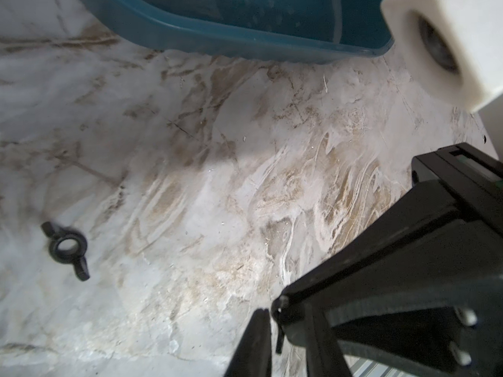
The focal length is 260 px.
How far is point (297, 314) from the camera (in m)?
0.099
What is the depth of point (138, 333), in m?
0.167
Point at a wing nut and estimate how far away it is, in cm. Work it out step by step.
Position in the image: (66, 250)
Edge pixels: (61, 225), (77, 277)
Apparent size = √((77 − 61)² + (277 − 225)²) = 54 px
Actual size ≈ 2.9 cm
Distance = focal length × actual size / apparent size = 260 × 2.9 / 54 = 14.0 cm
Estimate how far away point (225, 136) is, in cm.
19.9
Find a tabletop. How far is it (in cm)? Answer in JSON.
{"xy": [205, 182], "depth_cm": 19.0}
